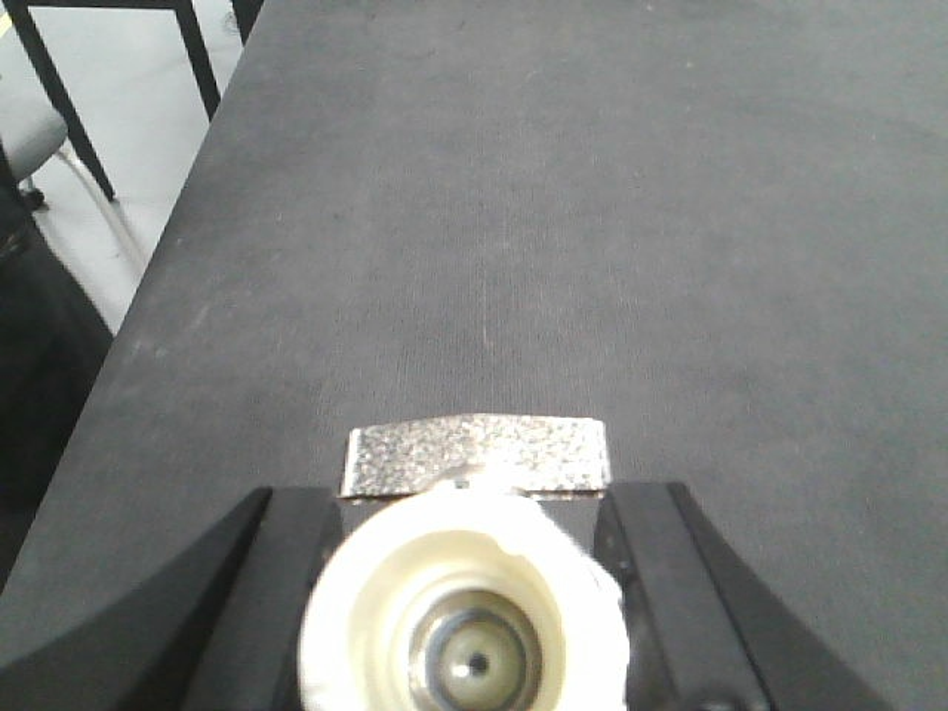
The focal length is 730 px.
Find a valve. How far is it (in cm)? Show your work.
Location: (470, 587)
Edges: (310, 595), (621, 595)
Span in pixels = 621 - 310 = 311 px
Actual span ≈ 3.9 cm
Depth = focal length · actual span / span in pixels = 730 · 3.9 / 311 = 9.2 cm
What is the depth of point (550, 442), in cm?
12.5
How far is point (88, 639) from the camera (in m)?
0.07
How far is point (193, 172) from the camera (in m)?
0.57
